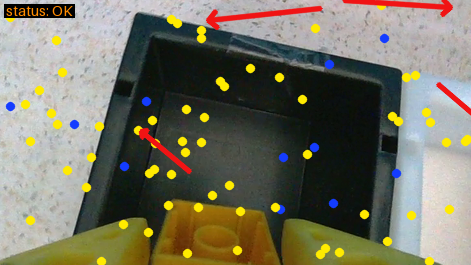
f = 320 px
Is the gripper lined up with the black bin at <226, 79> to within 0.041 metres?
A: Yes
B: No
A
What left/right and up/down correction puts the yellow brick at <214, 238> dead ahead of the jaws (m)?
left by 0.000 metres; down by 0.005 metres
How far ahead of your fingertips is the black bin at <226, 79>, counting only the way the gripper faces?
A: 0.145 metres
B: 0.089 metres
B
